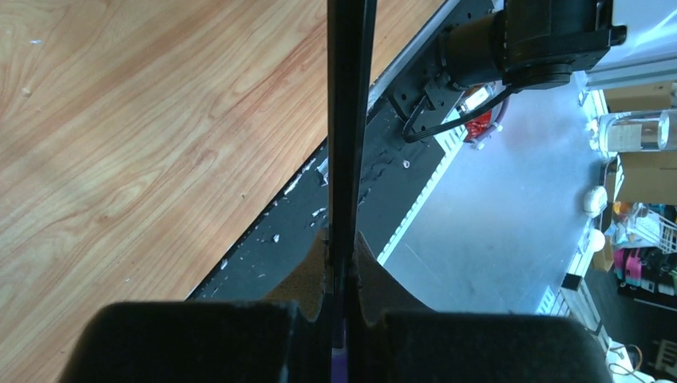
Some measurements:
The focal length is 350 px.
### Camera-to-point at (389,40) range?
32.7 cm

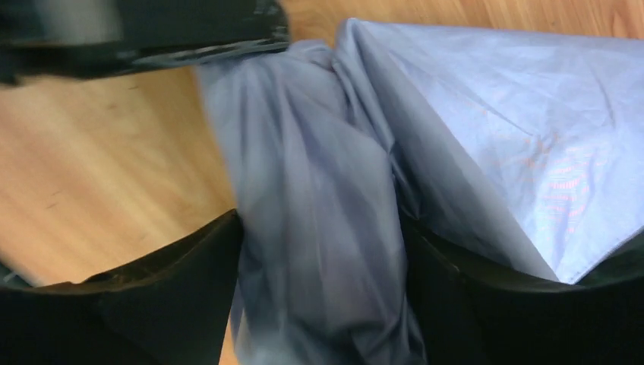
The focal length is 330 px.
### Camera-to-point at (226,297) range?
13.3 cm

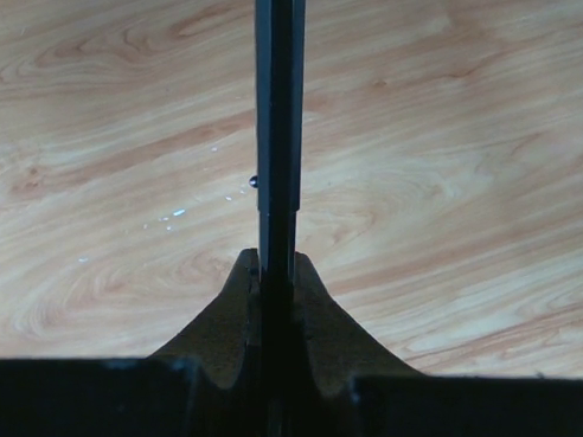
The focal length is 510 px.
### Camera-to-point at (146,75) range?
40.4 cm

